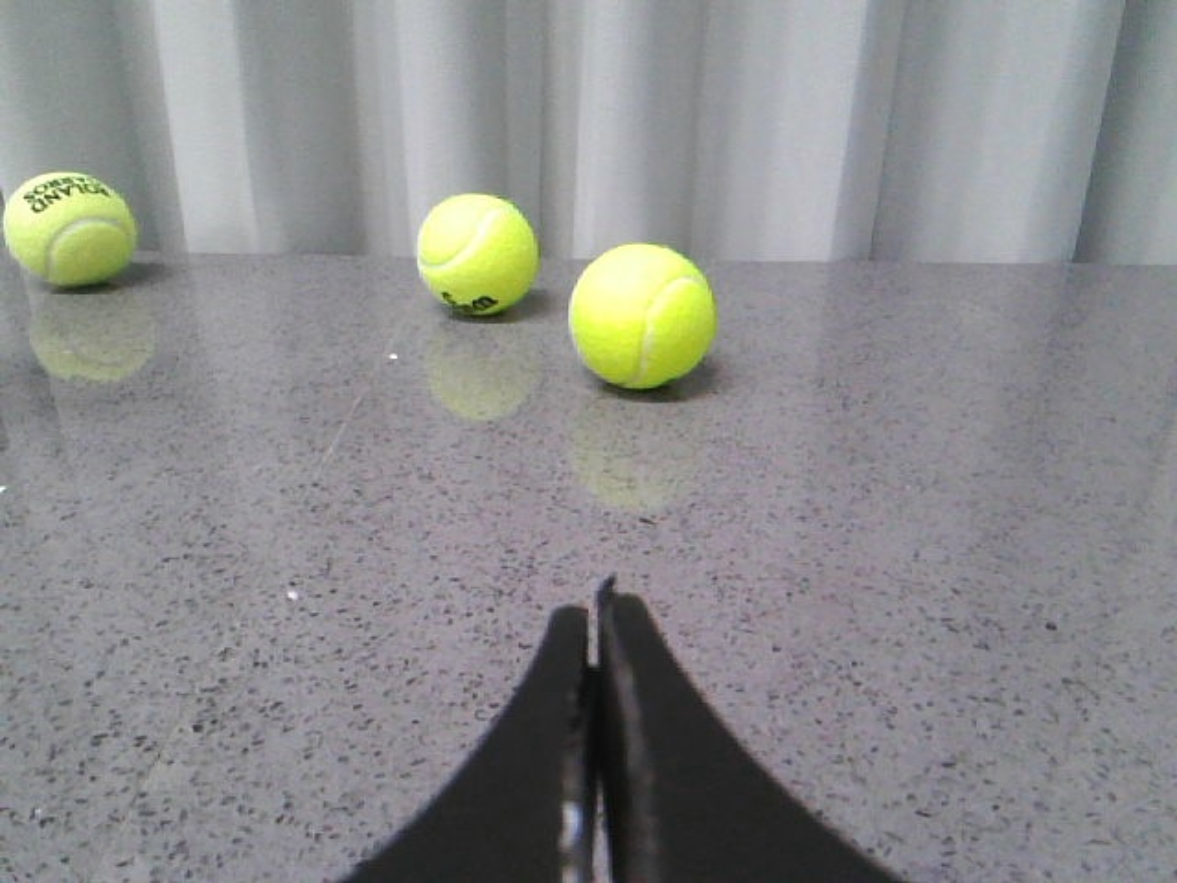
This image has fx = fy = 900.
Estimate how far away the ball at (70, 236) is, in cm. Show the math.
True span ≈ 6.5 cm
Edge pixels: (70, 172), (70, 286)
Span in the image = 286 − 172 = 114 px
Depth = focal length × true span ÷ span in the image = 900 × 6.5 ÷ 114 = 51.3 cm
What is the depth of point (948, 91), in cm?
61.8
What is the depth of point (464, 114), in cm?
60.3
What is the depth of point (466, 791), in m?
0.073
